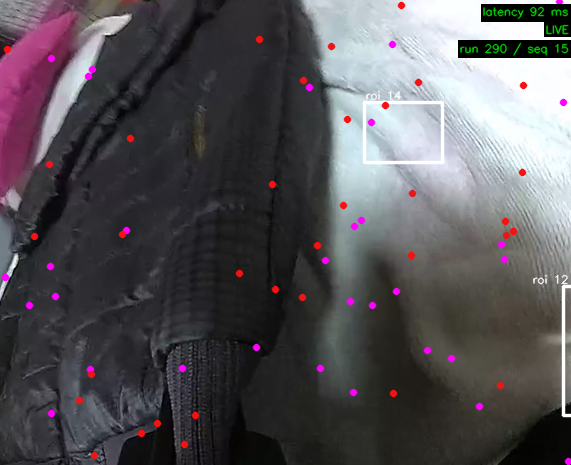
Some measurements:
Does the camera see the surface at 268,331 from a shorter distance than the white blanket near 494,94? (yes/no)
Yes
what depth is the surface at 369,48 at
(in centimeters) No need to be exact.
20 centimeters
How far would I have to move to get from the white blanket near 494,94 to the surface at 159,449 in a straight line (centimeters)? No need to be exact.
16 centimeters
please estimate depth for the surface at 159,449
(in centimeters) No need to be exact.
8 centimeters
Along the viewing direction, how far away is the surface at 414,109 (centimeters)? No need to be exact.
17 centimeters
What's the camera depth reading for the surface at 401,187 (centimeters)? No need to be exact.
16 centimeters
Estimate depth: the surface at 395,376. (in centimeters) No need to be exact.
14 centimeters
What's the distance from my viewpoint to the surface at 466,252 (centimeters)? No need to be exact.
13 centimeters
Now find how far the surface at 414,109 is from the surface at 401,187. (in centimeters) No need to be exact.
4 centimeters
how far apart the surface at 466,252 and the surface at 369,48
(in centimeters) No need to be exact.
12 centimeters
